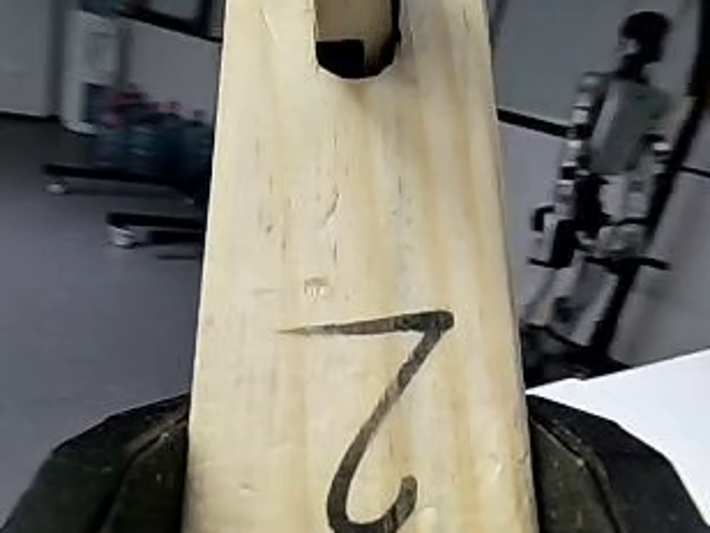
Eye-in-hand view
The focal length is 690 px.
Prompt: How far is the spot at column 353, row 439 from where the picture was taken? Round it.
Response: Approx. 8 centimeters

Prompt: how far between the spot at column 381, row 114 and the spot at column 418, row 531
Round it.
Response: Approx. 6 centimeters

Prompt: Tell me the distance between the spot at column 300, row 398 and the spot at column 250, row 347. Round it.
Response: Approx. 1 centimeter

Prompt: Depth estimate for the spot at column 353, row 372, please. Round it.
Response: Approx. 9 centimeters

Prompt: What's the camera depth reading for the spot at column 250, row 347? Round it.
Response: Approx. 9 centimeters

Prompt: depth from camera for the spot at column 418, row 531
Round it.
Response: Approx. 8 centimeters

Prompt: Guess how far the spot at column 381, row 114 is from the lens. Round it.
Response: Approx. 10 centimeters

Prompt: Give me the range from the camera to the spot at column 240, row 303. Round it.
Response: Approx. 9 centimeters

